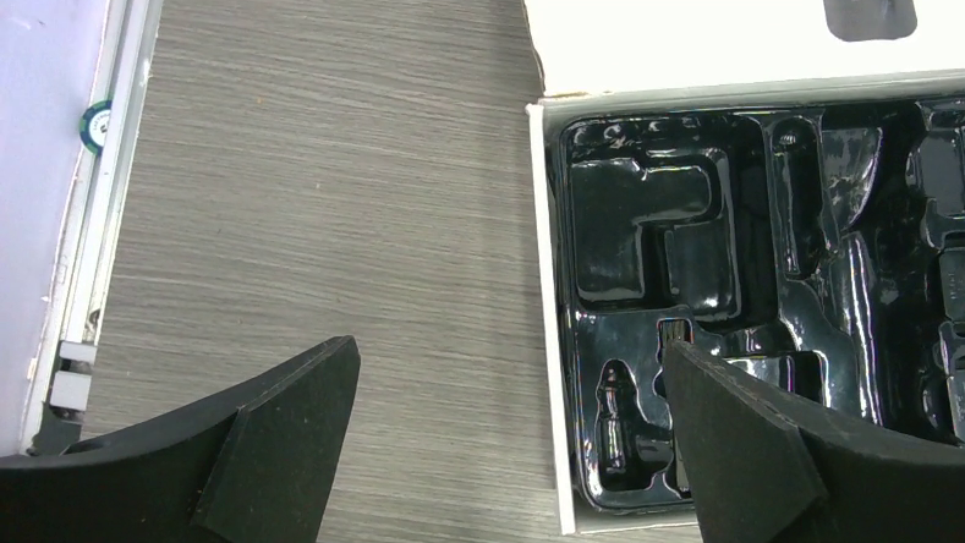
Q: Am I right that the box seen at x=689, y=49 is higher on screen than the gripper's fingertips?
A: yes
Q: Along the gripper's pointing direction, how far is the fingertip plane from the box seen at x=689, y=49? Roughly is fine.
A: 17 centimeters
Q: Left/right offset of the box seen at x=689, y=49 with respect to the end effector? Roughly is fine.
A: right 9 centimeters
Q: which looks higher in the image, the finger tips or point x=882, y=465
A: the finger tips
